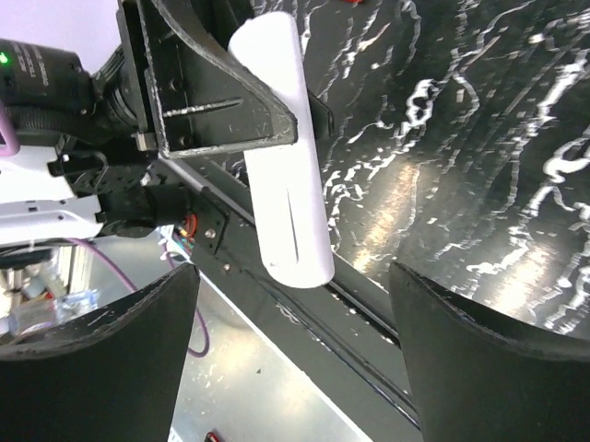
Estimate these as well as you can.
Depth reading at the surface at (x=478, y=237) in inches? Return JSON. Answer: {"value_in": 12.6}
Depth reading at the surface at (x=240, y=40) in inches? Return JSON. Answer: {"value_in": 7.0}
Depth reading at the surface at (x=378, y=308) in inches? Return JSON. Answer: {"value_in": 15.4}
Depth reading at the surface at (x=169, y=302) in inches? Return JSON. Answer: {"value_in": 4.5}
Depth reading at the surface at (x=168, y=161) in inches? Return JSON. Answer: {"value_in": 23.1}
Depth reading at the surface at (x=105, y=272) in inches? Return JSON. Answer: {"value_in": 30.8}
In three-dimensional space, how far apart are the surface at (x=378, y=308) and the surface at (x=168, y=161) in inches? Return JSON. Answer: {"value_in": 16.0}
